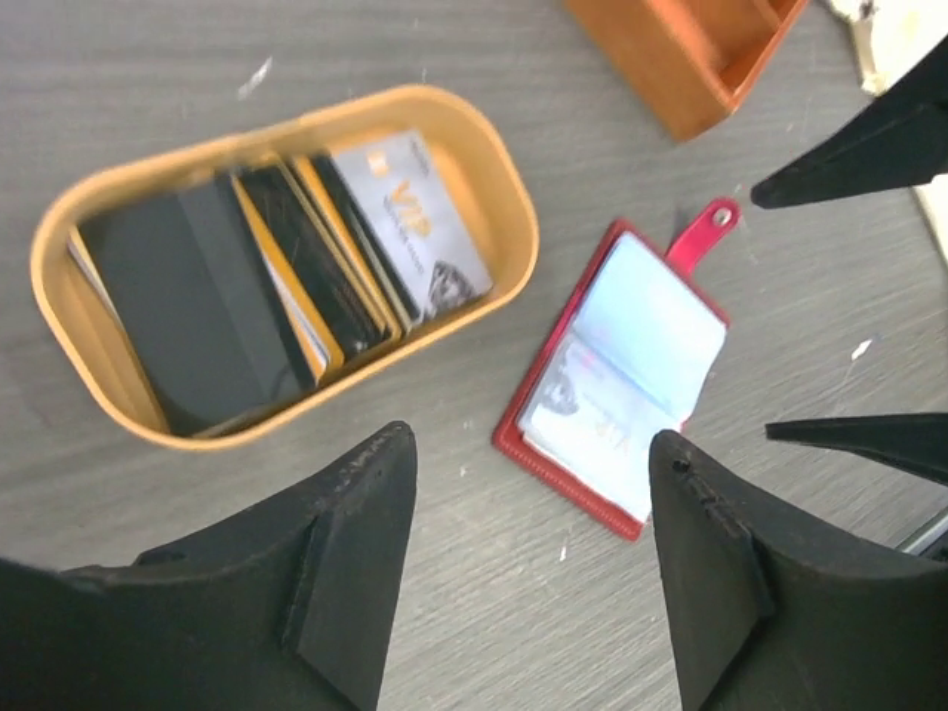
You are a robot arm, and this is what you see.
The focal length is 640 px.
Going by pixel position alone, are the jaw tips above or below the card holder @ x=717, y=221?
In the picture, the jaw tips are below the card holder @ x=717, y=221.

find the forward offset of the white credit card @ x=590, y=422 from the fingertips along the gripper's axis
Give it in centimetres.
11.1 cm or so.

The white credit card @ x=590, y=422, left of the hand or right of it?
Right, I think.

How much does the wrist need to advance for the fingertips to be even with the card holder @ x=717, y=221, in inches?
About 9.5 in.

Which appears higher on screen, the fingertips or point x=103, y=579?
In the photo, the fingertips appear higher than point x=103, y=579.

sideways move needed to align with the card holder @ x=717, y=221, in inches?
My estimate is 4.5 in to the right.

